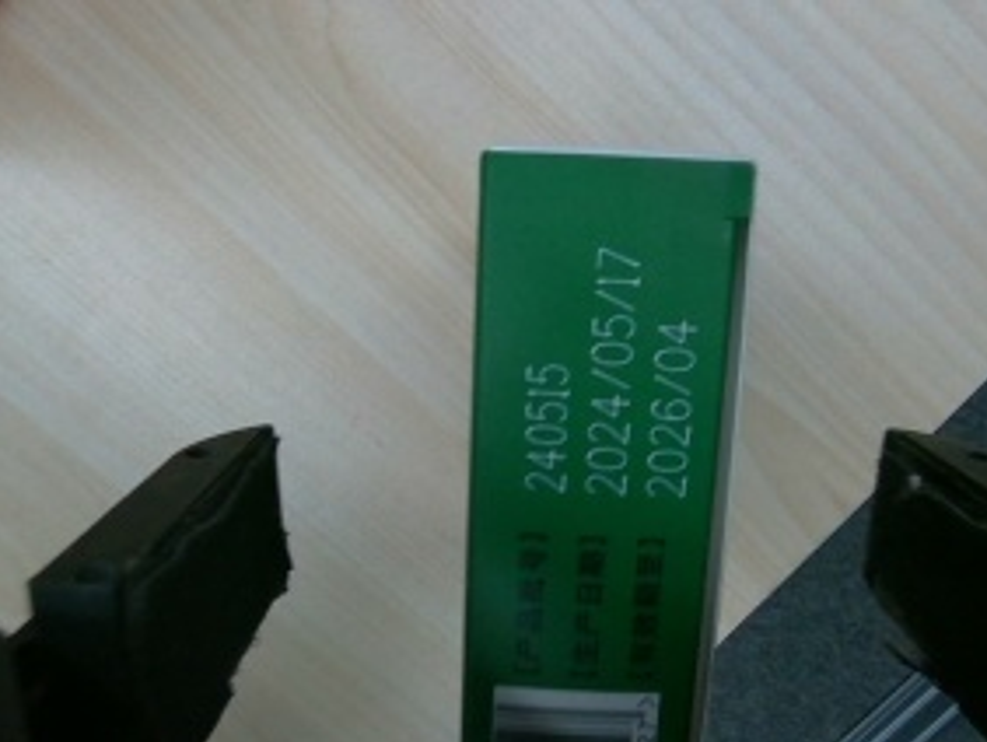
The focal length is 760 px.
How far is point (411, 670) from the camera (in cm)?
23.9
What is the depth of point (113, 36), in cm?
20.2
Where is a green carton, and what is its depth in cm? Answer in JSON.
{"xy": [607, 509], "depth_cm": 8.2}
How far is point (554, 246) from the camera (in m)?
0.08
